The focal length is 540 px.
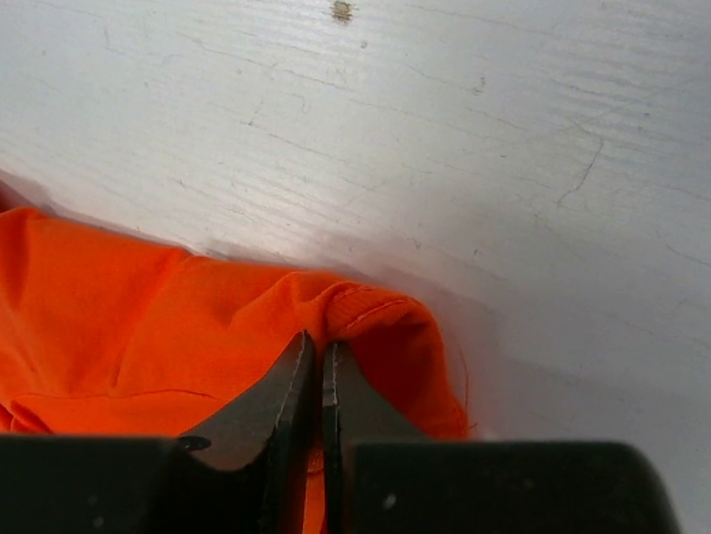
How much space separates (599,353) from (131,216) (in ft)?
0.574

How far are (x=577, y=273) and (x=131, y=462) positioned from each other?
0.117 m

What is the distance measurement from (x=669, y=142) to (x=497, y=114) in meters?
0.037

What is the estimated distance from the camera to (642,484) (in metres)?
0.033

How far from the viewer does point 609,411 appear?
0.429 feet

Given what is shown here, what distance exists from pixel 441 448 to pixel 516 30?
11.5cm

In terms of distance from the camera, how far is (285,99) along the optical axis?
0.160 meters

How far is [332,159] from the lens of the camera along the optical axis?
157 millimetres

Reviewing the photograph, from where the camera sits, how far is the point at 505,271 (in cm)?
13.7

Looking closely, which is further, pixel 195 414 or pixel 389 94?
pixel 195 414

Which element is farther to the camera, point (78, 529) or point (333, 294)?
point (333, 294)

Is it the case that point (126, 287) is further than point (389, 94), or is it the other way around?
point (126, 287)

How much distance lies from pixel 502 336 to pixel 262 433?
8.2cm

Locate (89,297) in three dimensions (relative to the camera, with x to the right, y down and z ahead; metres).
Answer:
(-0.107, 0.012, 0.211)

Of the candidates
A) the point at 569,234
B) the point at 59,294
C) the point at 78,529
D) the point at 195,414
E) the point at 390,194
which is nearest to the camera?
the point at 78,529

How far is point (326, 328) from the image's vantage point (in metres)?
0.140

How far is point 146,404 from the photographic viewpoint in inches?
7.97

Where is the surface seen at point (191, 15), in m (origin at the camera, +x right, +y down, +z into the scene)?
(-0.053, -0.080, 0.172)

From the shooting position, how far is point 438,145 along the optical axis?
0.139 metres

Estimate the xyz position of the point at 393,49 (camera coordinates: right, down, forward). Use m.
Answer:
(0.010, -0.056, 0.139)

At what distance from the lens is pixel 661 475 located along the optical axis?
5.03 inches

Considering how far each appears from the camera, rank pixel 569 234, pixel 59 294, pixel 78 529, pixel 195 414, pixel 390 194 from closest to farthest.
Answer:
pixel 78 529 → pixel 569 234 → pixel 390 194 → pixel 195 414 → pixel 59 294

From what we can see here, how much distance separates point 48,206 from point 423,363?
0.196 meters
